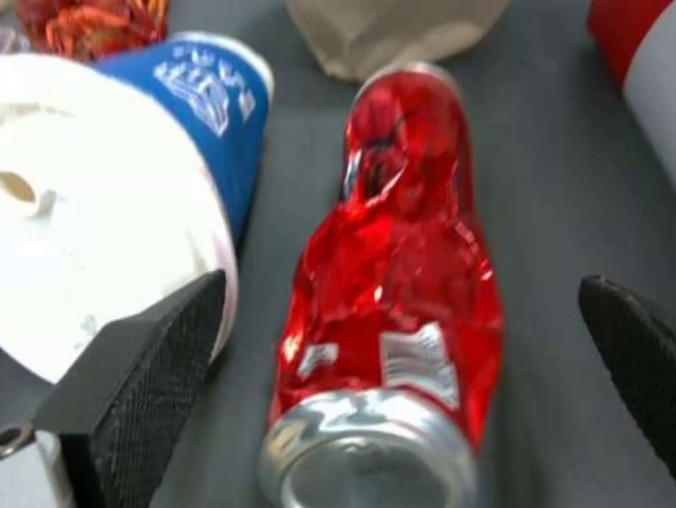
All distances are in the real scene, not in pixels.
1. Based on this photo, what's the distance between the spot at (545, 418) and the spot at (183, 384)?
11.6 cm.
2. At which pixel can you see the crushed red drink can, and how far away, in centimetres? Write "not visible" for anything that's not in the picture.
(389, 326), 11.6 cm
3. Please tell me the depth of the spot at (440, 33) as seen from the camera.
25.8 cm.
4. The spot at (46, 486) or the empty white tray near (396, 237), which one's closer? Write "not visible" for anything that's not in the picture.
not visible
